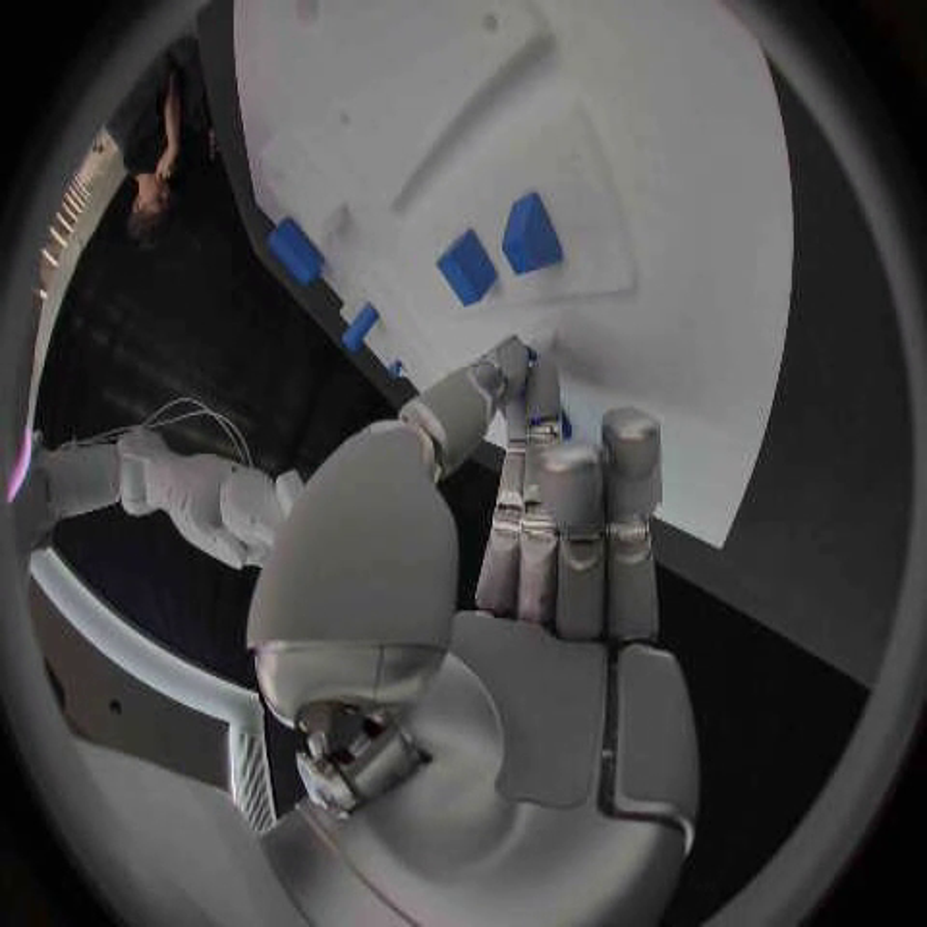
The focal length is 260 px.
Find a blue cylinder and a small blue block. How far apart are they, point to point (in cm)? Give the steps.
Blue cylinder: at (352, 338), depth ≈ 20.4 cm
Small blue block: at (464, 265), depth ≈ 9.3 cm
Difference in the image plane ≈ 10.0 cm
Depth difference = 20.4 − 9.3 = 11.1 cm
Straight-line distance = √(difference in the image plane² + depth difference²) = √(10.0² + 11.1²) = 14.9 cm
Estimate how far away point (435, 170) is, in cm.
8.6
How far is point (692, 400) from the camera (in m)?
0.086
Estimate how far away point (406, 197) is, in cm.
10.4
